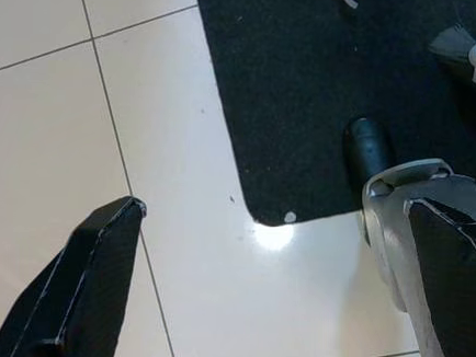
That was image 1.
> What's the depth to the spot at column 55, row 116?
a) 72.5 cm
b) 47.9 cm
a
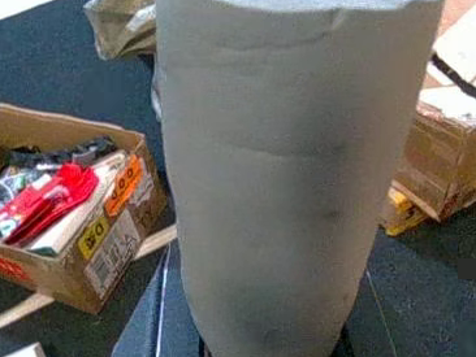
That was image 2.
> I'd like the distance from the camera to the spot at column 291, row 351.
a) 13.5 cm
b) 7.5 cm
b
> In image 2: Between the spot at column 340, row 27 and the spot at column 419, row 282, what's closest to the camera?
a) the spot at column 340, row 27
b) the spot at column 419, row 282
a
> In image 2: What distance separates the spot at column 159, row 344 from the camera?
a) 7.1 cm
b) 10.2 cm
a
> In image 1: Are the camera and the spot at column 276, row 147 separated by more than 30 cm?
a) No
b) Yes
b
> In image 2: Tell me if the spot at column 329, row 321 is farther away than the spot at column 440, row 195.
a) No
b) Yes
a
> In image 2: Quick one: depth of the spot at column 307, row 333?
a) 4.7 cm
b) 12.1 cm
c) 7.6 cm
c
